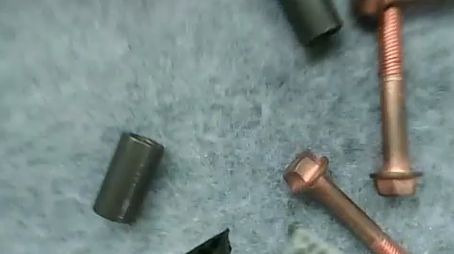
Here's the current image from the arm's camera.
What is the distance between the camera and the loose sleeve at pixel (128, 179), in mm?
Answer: About 167 mm
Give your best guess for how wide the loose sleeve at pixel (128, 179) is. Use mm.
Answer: About 17 mm
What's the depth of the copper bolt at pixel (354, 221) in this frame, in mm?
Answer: About 175 mm
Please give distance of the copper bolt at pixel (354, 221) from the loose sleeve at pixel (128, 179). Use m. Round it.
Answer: About 0.09 m
